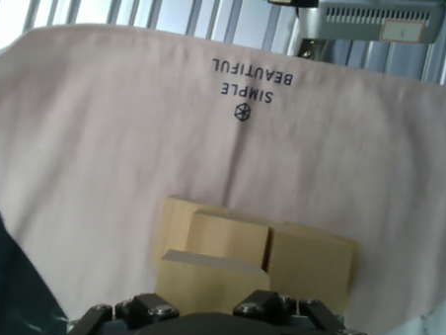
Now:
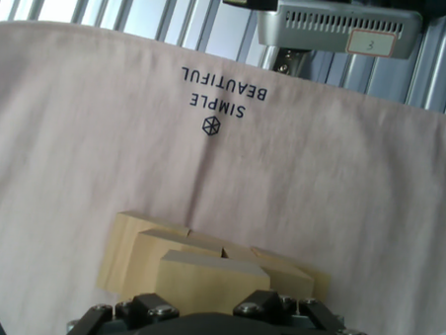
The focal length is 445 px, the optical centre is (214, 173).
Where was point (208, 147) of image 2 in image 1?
[241, 132]
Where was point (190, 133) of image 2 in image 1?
[223, 120]
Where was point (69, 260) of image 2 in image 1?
[120, 243]
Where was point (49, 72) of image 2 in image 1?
[90, 71]
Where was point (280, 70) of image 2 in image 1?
[304, 56]
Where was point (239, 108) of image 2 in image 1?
[267, 94]
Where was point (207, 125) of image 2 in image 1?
[239, 111]
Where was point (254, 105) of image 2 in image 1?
[281, 90]
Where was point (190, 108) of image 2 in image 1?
[222, 96]
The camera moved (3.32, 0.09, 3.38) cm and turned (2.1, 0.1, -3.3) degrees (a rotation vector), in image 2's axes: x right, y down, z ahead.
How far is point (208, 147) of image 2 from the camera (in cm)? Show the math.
Match in image 1: (241, 132)
Lens distortion: small
With the camera's turn undone = (241, 132) rotated by (-2.1, -0.1, 3.3) degrees = (242, 150)
Parallax in x = 242 - 208 = 34 px
Pixels from centre = 242 - 214 = 28 px
Depth = (focal length · move right - pixels from centre · move ahead) / parallax = (445 · 3.32 - 28 · 3.38) / 34 = (1477.4 - 94.64) / 34 = 1382.76 / 34 = 40.7 cm
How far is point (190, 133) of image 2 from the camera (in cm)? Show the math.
Match in image 1: (223, 120)
Lens distortion: small
With the camera's turn undone = (223, 120) rotated by (-2.1, -0.1, 3.3) degrees = (225, 137)
Parallax in x = 225 - 190 = 35 px
Pixels from centre = 225 - 214 = 11 px
Depth = (focal length · move right - pixels from centre · move ahead) / parallax = (445 · 3.32 - 11 · 3.38) / 35 = (1477.4 - 37.18) / 35 = 1440.22 / 35 = 41.1 cm
